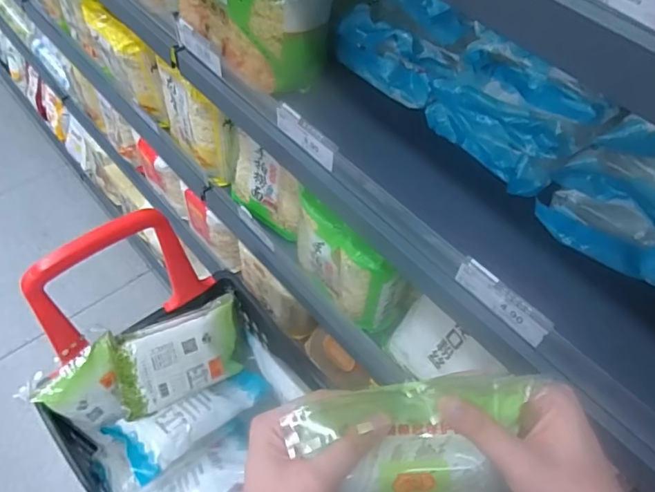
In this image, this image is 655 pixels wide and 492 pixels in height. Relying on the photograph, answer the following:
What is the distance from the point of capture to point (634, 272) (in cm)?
56.0

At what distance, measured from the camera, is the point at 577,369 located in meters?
0.496

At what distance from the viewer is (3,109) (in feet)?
6.494

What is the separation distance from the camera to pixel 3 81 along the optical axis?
79.50 inches

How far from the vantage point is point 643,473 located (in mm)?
469

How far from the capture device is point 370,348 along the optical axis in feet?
2.763

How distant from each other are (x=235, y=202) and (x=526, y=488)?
0.735 m

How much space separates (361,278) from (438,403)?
1.322 ft

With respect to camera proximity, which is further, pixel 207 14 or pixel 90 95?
pixel 90 95

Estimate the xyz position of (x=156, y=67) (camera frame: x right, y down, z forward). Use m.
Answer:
(-0.299, -0.312, 0.917)

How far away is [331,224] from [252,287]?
493mm

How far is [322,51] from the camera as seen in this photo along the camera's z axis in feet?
2.265

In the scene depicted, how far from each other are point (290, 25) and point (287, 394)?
62.6 cm

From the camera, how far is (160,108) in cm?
100.4

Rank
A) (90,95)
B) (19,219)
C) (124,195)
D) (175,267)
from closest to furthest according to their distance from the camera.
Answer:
(175,267), (90,95), (124,195), (19,219)

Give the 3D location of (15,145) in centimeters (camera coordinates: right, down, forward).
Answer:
(-113.8, -36.7, 191.5)

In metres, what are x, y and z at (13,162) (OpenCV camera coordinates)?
(-1.127, -0.299, 1.885)

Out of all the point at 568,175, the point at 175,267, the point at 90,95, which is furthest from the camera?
the point at 90,95

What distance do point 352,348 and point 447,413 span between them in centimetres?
54.7

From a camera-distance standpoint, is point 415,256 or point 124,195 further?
point 124,195

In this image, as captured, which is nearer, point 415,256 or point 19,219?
point 415,256

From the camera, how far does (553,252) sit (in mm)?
604

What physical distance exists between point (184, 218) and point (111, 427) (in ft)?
1.788
